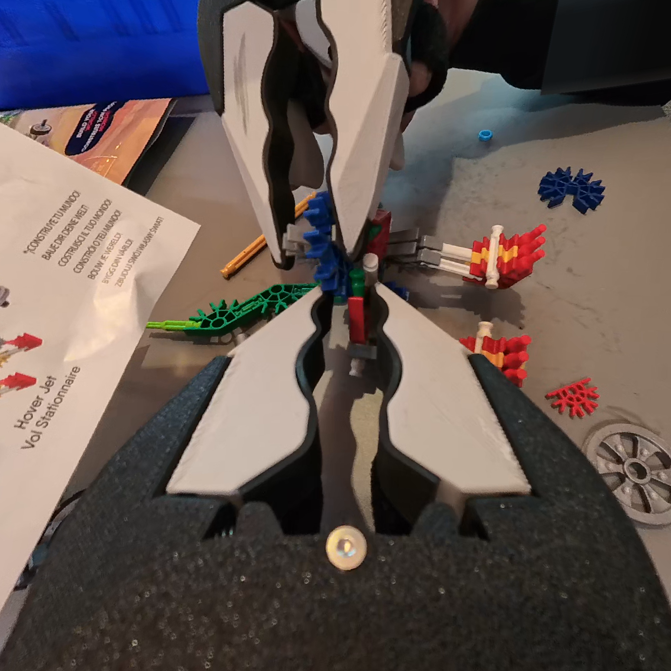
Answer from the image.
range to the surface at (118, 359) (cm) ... 10.1
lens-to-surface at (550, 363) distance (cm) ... 17.0
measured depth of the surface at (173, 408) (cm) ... 8.1
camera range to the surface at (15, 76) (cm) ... 32.7
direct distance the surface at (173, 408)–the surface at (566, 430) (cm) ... 16.2
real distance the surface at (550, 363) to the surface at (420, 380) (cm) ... 12.0
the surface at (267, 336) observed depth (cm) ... 10.3
